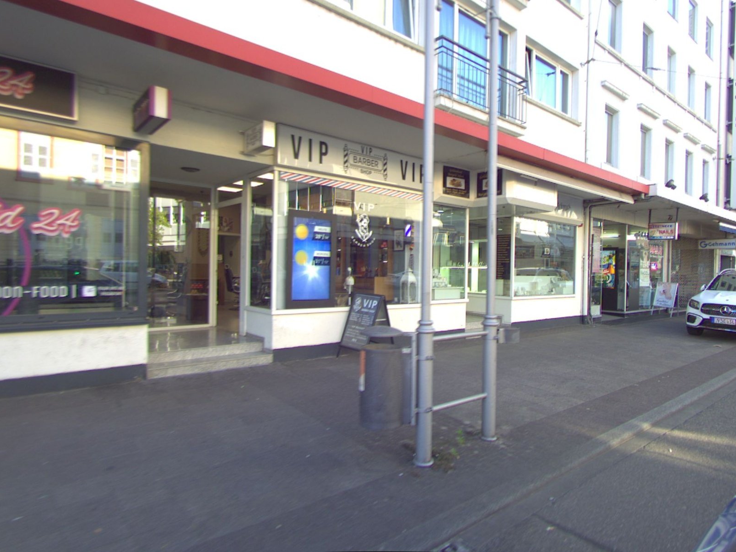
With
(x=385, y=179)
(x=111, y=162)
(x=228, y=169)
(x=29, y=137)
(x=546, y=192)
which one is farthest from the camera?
(x=546, y=192)

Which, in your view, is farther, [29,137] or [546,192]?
[546,192]

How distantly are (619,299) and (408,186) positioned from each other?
10826 millimetres

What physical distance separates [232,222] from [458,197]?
317 inches

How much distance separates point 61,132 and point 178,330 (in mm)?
3629

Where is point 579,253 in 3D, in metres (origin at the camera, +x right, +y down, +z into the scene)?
(5.81, -0.59, 12.32)

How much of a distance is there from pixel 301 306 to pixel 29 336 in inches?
128

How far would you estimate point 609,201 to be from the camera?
1214 centimetres

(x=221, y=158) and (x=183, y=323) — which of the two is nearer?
(x=221, y=158)

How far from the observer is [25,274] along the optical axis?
15.9 ft

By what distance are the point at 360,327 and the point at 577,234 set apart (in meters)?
7.93

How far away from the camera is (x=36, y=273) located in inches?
198

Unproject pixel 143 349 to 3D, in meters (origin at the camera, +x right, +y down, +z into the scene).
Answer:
(-2.70, 0.85, 5.61)

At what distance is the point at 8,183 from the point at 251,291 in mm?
22801

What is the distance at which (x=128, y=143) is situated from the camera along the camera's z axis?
5.47 metres

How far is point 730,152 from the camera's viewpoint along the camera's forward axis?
850 inches

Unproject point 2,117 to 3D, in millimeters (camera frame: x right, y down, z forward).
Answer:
(-3691, -1538, 4727)

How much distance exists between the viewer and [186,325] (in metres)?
8.14

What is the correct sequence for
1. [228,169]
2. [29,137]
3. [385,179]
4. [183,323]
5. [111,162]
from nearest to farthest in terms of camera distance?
[29,137] < [111,162] < [228,169] < [385,179] < [183,323]

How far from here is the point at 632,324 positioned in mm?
12613

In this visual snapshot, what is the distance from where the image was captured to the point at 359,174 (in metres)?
7.38

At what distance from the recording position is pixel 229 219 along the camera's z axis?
14187mm
